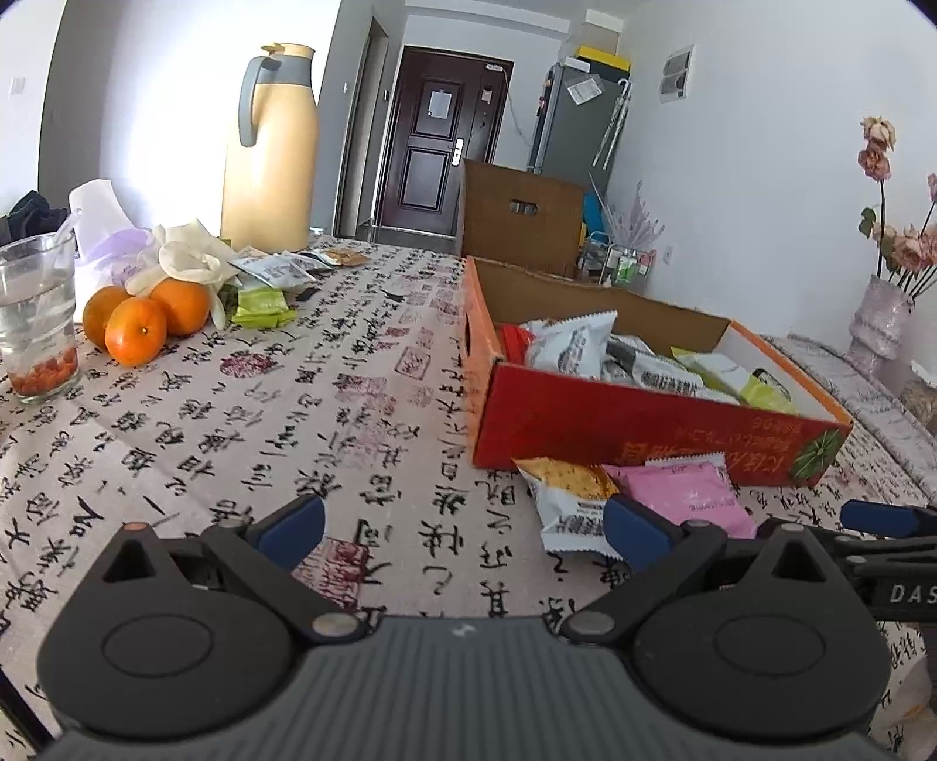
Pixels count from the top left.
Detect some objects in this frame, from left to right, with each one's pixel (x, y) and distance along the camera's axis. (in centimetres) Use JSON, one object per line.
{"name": "orange fruit", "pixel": [97, 311], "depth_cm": 25.2}
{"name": "orange fruit", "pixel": [136, 329], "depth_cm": 24.8}
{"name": "orange fruit", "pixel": [186, 305], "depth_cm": 29.8}
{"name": "green snack packet", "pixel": [260, 321], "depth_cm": 34.5}
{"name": "green snack packet", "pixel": [268, 301], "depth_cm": 36.5}
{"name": "yellow thermos jug", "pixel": [269, 173], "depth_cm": 49.1}
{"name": "white snack packet", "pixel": [277, 271], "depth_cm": 39.1}
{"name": "brown wooden door", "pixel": [450, 109], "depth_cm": 398.3}
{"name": "red cardboard box", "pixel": [516, 411], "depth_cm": 23.0}
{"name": "gray refrigerator", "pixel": [568, 136], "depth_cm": 264.7}
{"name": "white snack packet", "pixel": [570, 523], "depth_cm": 18.9}
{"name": "white snack packet", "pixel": [575, 346], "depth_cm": 25.2}
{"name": "white snack packet", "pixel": [611, 371], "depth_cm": 27.7}
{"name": "white snack packet", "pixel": [655, 372], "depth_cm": 27.5}
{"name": "pink snack packet", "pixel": [679, 493], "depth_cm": 20.2}

